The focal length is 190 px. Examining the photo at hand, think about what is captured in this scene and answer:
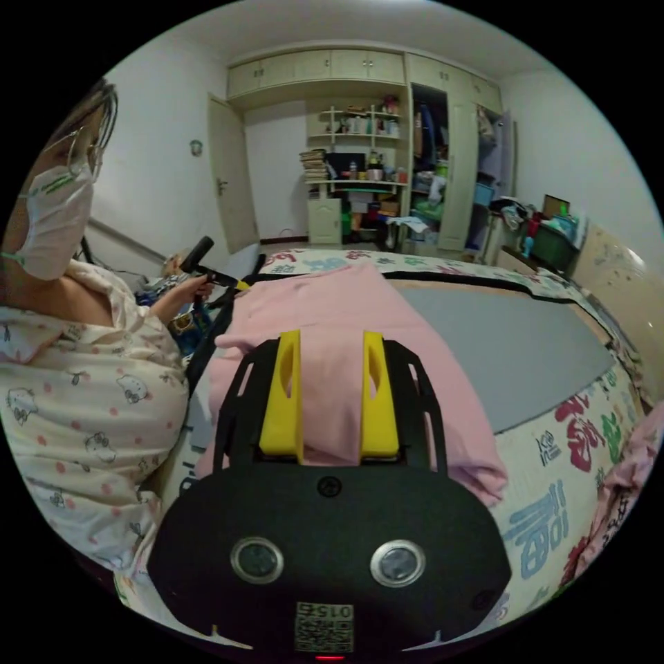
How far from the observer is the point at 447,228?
251.7cm

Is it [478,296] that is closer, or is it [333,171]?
[478,296]

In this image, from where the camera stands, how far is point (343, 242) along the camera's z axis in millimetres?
3151

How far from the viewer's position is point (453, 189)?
207.4cm

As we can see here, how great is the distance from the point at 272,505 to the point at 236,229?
11.273 ft

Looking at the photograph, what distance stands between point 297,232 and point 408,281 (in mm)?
3278

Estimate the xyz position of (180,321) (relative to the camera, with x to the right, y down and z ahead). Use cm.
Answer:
(-99.0, -9.0, 103.9)

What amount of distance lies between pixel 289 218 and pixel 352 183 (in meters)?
1.334

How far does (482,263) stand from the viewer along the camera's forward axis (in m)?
2.229

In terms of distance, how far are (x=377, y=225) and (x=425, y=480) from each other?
352.4 centimetres

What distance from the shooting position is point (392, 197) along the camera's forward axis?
101.00 inches

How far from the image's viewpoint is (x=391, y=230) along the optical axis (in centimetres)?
252.1

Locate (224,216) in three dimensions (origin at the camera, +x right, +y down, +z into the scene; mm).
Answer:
(-1554, -1724, 2245)

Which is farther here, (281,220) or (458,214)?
(281,220)

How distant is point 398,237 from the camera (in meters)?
2.701

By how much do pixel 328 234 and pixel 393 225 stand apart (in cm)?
100.9

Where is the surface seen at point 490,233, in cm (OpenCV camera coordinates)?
(222.2, -143.0, 194.7)

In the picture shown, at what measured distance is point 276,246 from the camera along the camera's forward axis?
3327 mm

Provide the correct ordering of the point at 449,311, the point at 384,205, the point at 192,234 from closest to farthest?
the point at 449,311 → the point at 192,234 → the point at 384,205

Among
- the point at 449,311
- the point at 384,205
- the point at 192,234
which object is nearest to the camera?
the point at 449,311

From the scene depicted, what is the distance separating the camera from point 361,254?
3.371ft

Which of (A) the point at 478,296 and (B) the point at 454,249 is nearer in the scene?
(A) the point at 478,296

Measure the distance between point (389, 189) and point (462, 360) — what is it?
3.138 meters
